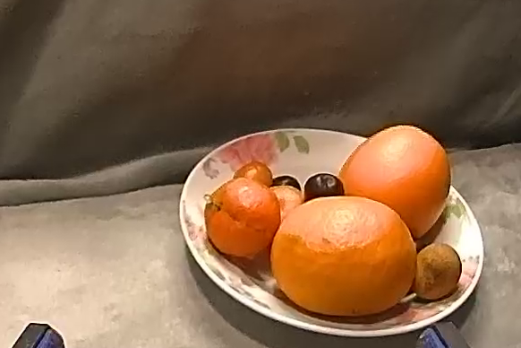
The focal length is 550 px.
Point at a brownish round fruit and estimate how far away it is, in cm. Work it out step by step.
Position in the image: (438, 265)
Endpoints: (438, 243), (438, 300)
Size in the image = 300 − 243 = 57 px
Real size ≈ 2.9 cm
Depth = focal length × real size / size in the image = 550 × 2.9 / 57 = 28.0 cm
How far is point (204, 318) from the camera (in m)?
0.278
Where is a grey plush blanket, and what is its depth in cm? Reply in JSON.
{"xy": [50, 22], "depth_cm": 30.0}
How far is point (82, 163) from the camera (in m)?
0.360
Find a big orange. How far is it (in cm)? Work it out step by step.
Position in the image: (343, 257)
Endpoints: (270, 256), (415, 256)
Size in the image = 415 − 270 = 145 px
Real size ≈ 6.9 cm
Depth = focal length × real size / size in the image = 550 × 6.9 / 145 = 26.2 cm
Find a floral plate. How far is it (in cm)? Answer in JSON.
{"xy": [294, 152], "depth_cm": 37.4}
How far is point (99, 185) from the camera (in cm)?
36.0
